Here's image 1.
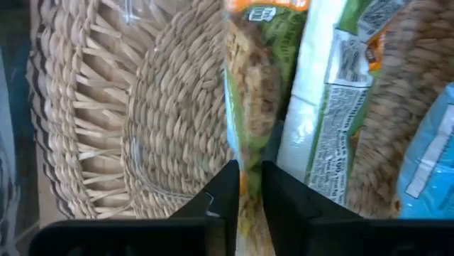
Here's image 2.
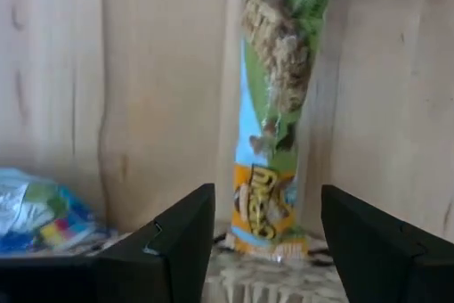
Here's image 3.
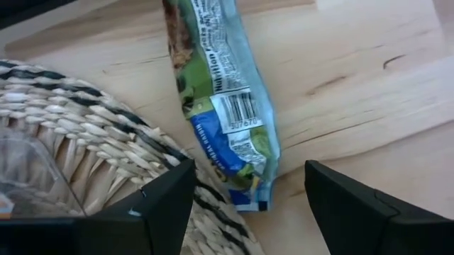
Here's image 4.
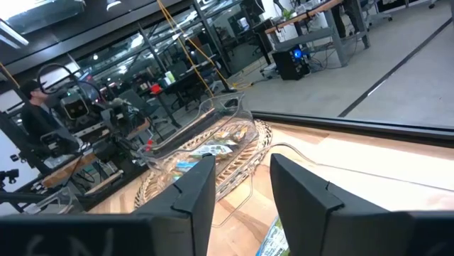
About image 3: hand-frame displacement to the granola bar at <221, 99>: left: 1.3 centimetres, then up: 3.3 centimetres, then forward: 0.4 centimetres
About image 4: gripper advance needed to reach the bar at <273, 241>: 9.5 centimetres
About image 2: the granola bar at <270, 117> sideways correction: right: 0.1 centimetres
